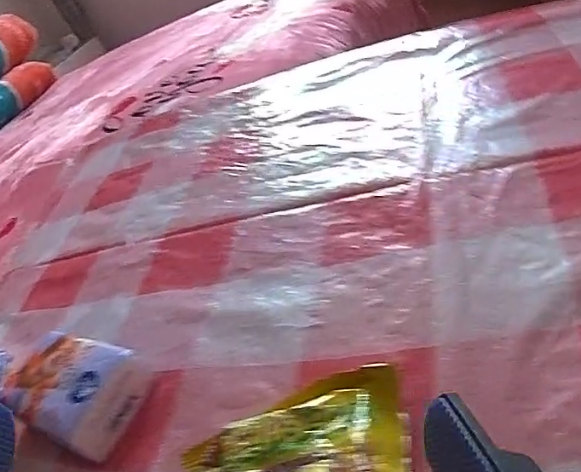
In this image, the depth of the spot at pixel <92, 309> is roughly 29.7 cm.
Measured in 3D, the distance from the spot at pixel <55, 383> to the spot at pixel <548, 385> is 20.3 cm.
The photo places the spot at pixel <61, 48> at a depth of 252.3 cm.
A string stretched from the spot at pixel <501, 221> to the spot at pixel <61, 48> would measure 283.7 cm.
The distance from the camera to the spot at pixel <55, 383> is 21.5 cm.
The estimated depth of the spot at pixel <548, 385> from the camera is 15.7 cm.
The spot at pixel <68, 19> sits 268.8 cm from the camera.
